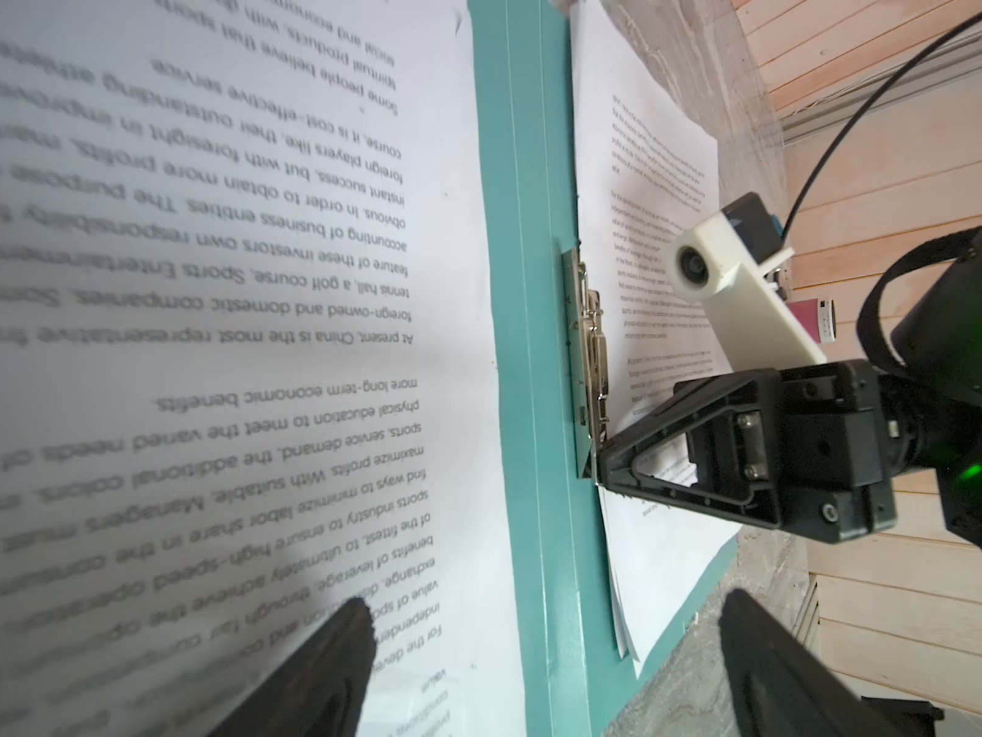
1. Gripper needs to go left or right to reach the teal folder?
right
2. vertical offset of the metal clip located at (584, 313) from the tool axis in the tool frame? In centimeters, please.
up by 3.0 cm
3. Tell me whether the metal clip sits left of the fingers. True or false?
false
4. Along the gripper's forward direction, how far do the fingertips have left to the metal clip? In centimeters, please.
~11.6 cm
